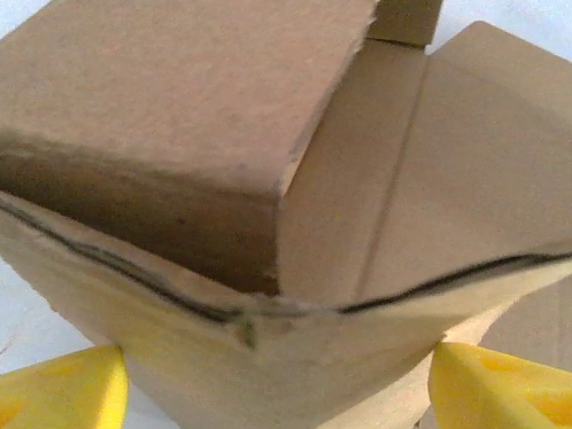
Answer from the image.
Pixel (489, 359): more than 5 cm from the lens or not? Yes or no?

Yes.

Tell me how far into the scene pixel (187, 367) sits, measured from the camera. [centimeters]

8.1

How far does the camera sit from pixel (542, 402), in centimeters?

7.3

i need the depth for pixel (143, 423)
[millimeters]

174

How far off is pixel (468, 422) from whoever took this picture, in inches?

3.2

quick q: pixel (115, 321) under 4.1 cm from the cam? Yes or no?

No.

